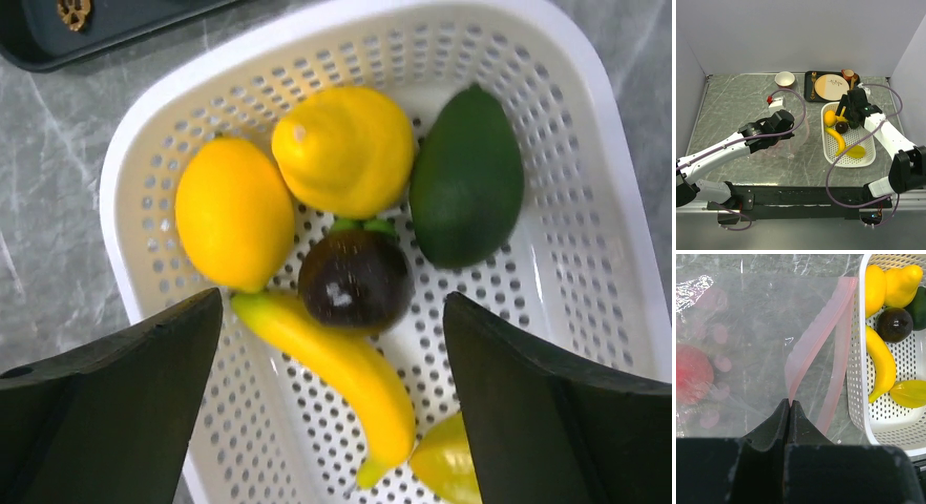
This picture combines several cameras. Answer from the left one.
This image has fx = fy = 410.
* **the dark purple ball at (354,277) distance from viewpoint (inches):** 8.6
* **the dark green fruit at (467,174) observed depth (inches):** 8.0
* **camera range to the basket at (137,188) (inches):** 8.4
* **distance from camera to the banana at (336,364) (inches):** 9.8
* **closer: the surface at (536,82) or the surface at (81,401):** surface at (81,401)
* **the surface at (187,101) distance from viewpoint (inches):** 7.7
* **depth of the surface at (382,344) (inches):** 11.0
